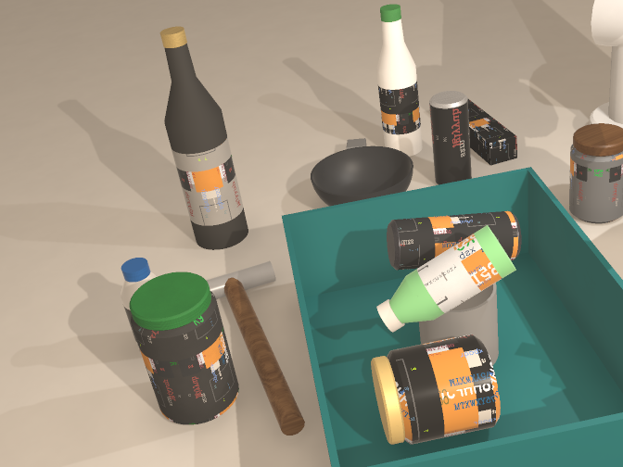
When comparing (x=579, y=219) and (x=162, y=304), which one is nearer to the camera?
(x=162, y=304)

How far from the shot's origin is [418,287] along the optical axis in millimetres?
767

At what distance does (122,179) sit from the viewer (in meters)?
1.36

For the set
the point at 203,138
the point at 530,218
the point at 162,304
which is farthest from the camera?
the point at 203,138

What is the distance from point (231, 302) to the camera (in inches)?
38.81

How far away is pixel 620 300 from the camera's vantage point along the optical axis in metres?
0.75

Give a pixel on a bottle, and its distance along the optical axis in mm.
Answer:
(398, 86), 1217 mm

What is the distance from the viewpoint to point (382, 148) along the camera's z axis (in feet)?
3.93

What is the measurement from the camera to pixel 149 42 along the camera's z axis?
1975 mm

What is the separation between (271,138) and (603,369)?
0.76m

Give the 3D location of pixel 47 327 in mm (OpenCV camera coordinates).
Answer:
(-334, 119, 1034)

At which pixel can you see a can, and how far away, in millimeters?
[444,233], 832 millimeters

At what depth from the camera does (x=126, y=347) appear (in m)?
0.98

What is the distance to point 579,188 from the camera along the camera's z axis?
3.375ft

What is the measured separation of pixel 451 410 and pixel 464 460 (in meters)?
0.12

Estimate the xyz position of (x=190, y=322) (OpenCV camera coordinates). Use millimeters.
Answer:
(-116, 86, 784)

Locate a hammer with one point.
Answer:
(260,341)

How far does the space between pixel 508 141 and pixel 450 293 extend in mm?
510

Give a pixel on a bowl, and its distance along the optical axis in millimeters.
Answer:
[362, 174], 1213 millimeters

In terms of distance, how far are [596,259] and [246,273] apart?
0.43 m

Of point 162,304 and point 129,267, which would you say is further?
point 129,267
